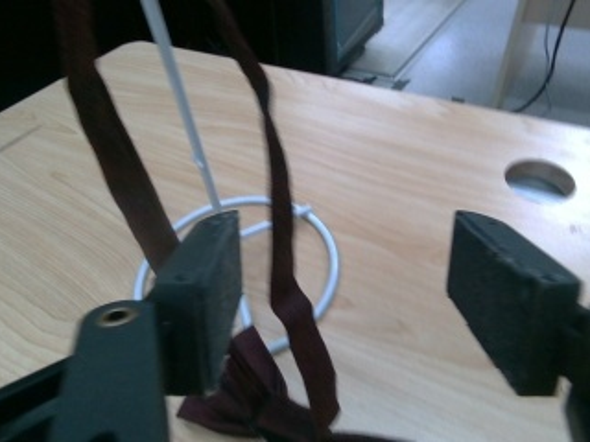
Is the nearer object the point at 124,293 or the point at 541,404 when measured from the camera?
the point at 541,404

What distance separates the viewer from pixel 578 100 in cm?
151.6

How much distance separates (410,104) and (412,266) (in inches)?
7.43

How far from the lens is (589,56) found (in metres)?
1.721

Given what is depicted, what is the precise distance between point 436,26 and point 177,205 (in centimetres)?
225.4

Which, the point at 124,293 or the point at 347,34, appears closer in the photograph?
the point at 124,293

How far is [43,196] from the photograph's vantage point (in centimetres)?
35.4

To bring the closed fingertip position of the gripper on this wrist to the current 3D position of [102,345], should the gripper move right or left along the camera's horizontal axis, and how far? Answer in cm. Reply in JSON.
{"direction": "left", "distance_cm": 4.3}

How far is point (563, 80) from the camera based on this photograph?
1.625 metres

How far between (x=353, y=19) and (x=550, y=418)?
1906 millimetres

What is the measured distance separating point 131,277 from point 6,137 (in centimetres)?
27.6

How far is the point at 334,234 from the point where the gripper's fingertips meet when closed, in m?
0.172

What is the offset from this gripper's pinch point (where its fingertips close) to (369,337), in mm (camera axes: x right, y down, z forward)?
(29, 62, 119)

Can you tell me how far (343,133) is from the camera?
360 millimetres

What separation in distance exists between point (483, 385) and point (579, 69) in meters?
1.996

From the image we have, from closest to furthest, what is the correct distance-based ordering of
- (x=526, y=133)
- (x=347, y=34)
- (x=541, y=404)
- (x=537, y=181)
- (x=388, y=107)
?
(x=541, y=404), (x=537, y=181), (x=526, y=133), (x=388, y=107), (x=347, y=34)

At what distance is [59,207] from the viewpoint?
0.340 metres

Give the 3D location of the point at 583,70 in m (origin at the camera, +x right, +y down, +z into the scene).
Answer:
(1.239, -0.645, 1.646)

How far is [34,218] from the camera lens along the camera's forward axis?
33.5cm

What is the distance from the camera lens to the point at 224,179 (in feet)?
1.107

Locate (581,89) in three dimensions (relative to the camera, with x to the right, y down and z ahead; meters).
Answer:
(1.168, -0.537, 1.562)

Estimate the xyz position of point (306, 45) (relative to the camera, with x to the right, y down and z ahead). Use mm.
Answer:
(48, -674, 1529)

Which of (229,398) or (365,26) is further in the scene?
(365,26)

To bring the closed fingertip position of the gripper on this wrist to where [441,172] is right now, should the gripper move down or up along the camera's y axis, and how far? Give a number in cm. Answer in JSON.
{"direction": "up", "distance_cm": 4.5}

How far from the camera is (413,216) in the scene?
0.933ft

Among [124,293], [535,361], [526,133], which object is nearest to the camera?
[535,361]

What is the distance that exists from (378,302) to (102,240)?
0.208m
